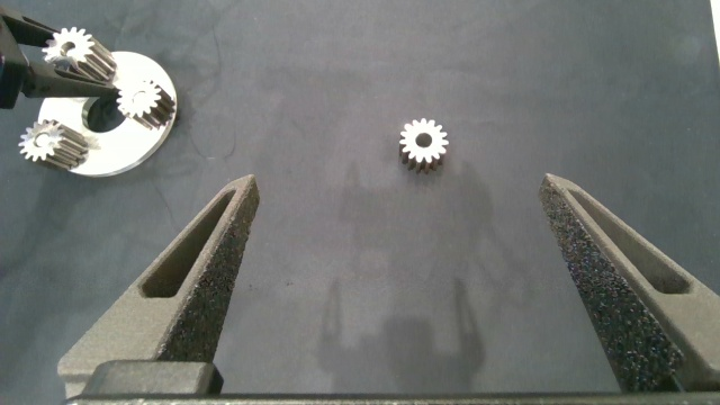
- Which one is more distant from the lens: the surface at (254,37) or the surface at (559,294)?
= surface at (254,37)
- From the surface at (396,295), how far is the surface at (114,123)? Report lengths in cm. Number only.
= 33.0
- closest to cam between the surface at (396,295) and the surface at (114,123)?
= surface at (396,295)
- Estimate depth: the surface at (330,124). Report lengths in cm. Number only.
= 35.5
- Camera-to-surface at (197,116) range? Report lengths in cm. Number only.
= 36.7
